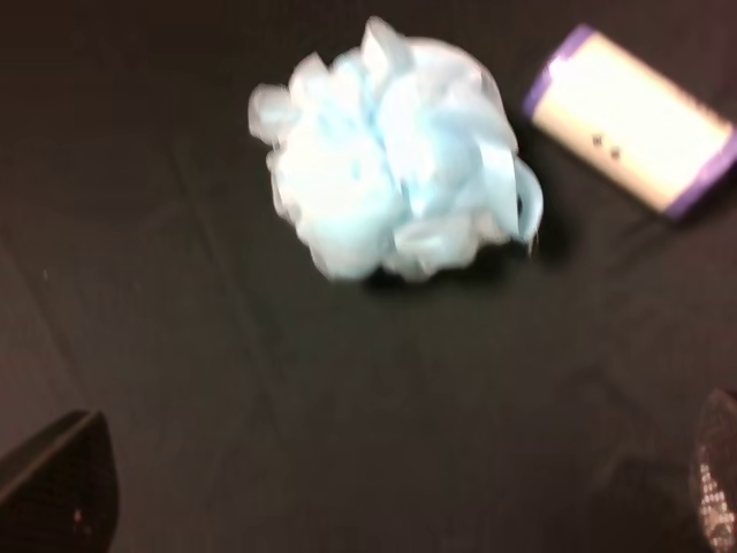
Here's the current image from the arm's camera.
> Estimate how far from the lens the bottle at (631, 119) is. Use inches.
The camera is 15.8 inches from the bottle at (631, 119).
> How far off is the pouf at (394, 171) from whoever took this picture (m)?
Somewhere near 0.364 metres.
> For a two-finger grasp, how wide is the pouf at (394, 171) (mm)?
I'd put it at 138 millimetres.
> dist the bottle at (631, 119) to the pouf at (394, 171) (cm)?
About 14.5 centimetres.
